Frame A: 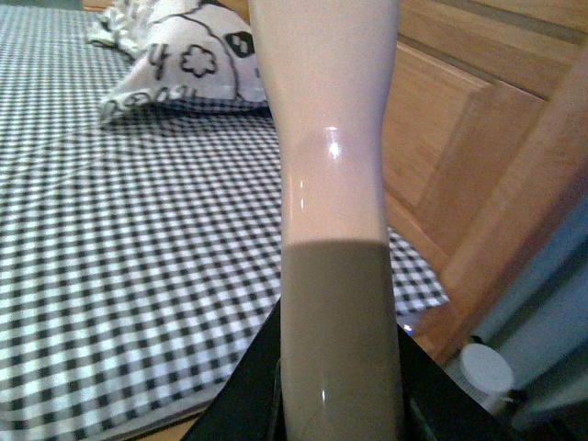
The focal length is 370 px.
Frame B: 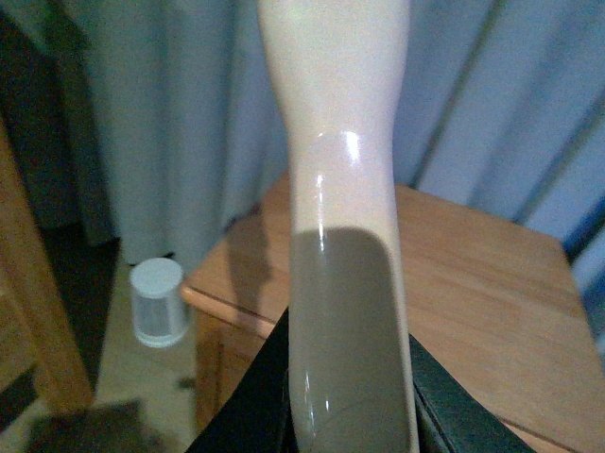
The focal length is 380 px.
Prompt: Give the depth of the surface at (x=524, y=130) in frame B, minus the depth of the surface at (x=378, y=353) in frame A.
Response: 50.9 cm.

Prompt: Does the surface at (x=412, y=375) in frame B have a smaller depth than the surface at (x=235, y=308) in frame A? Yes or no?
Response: Yes.

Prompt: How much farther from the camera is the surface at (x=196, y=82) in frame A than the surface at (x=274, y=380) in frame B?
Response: 58.9 cm.

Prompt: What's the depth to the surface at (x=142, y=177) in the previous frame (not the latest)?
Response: 56.3 cm.

